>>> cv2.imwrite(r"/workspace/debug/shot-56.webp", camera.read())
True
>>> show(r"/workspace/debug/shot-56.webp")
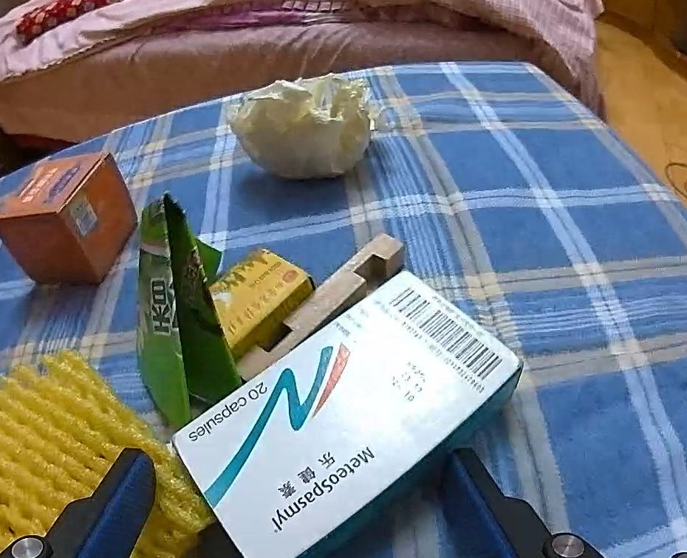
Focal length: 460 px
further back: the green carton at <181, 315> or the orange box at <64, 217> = The orange box.
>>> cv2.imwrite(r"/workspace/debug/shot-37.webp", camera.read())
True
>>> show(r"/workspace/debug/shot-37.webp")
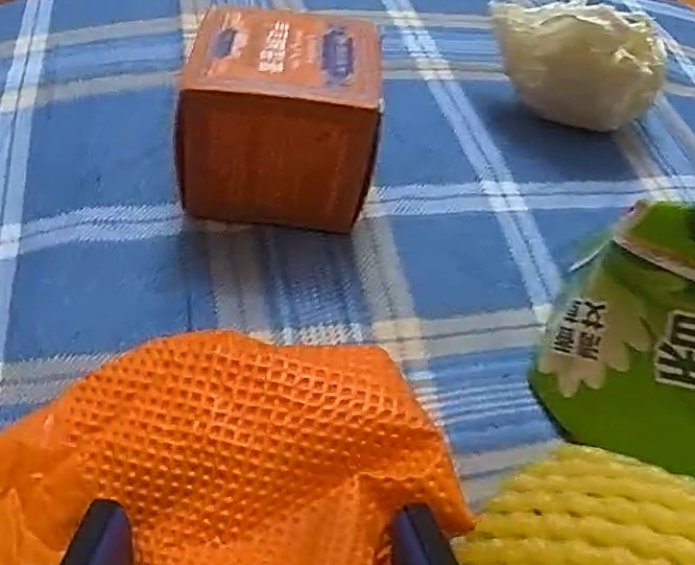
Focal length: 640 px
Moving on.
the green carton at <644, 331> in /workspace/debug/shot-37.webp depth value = 13.7 centimetres.
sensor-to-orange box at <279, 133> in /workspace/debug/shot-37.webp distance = 15.0 centimetres.
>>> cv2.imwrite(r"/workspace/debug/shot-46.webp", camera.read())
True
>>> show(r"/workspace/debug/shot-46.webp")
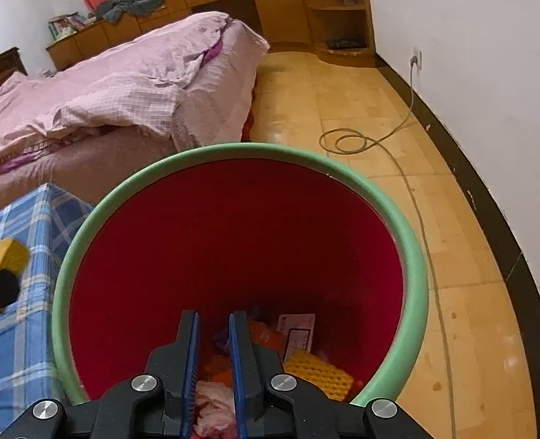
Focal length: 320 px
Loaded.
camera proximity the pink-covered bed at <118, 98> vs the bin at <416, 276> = The bin.
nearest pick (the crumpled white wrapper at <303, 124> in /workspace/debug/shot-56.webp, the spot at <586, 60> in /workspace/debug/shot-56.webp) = The crumpled white wrapper at <303, 124> in /workspace/debug/shot-56.webp.
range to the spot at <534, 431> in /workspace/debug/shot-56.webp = 12.2 centimetres.
